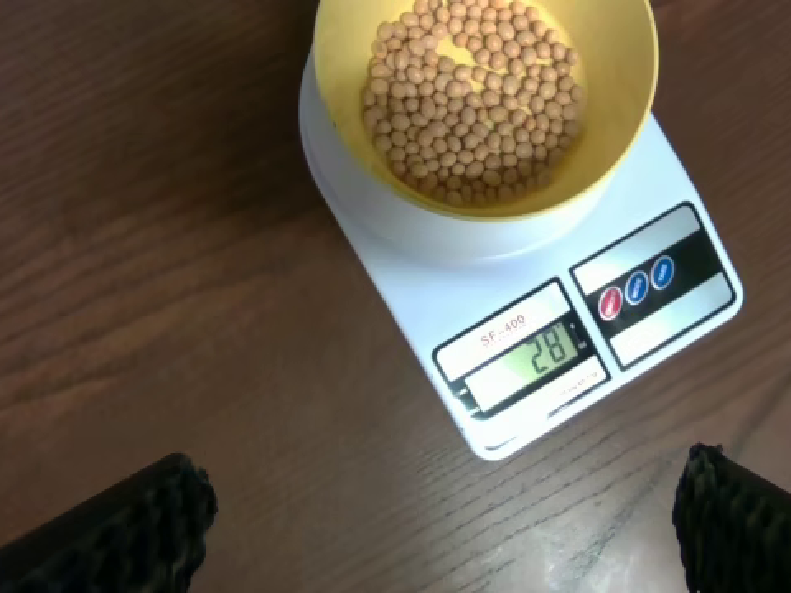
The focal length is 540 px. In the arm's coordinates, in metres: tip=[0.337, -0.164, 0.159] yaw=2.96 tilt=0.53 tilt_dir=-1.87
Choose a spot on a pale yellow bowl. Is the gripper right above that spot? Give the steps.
Pale yellow bowl: at (605, 27)
Spot straight below the gripper: (422, 392)
Error right in the picture: about 0.066 m
Error up in the picture: about 0.145 m
Picture right, in the arm's axes = (cos(yaw), sin(yaw)) = (cos(2.96), sin(2.96)) = (-0.984, 0.181)
Picture up, in the arm's axes = (-sin(yaw), cos(yaw)) = (-0.181, -0.984)
Move = error right * picture right + error up * picture up = 0.066 * (-0.984, 0.181) + 0.145 * (-0.181, -0.984) = (-0.091, -0.131) m
New position = tip + move = (0.337, -0.164) + (-0.091, -0.131) = (0.246, -0.295) m
Distance to move = sqrt((-0.091)^2 + (-0.131)^2) = 0.160 m
Lined up (within 0.02 m)? 0.160 >= 0.02, so no
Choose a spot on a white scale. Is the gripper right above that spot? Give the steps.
White scale: at (536, 328)
Spot straight below the gripper: (422, 392)
Error right in the picture: about 0.050 m
Error up in the picture: about 0.032 m
Picture right, in the arm's axes = (cos(yaw), sin(yaw)) = (cos(2.96), sin(2.96)) = (-0.984, 0.181)
Picture up, in the arm's axes = (-sin(yaw), cos(yaw)) = (-0.181, -0.984)
Move = error right * picture right + error up * picture up = 0.050 * (-0.984, 0.181) + 0.032 * (-0.181, -0.984) = (-0.055, -0.022) m
New position = tip + move = (0.337, -0.164) + (-0.055, -0.022) = (0.282, -0.186) m
Distance to move = sqrt((-0.055)^2 + (-0.022)^2) = 0.059 m
Lined up (within 0.02 m)? 0.059 >= 0.02, so no
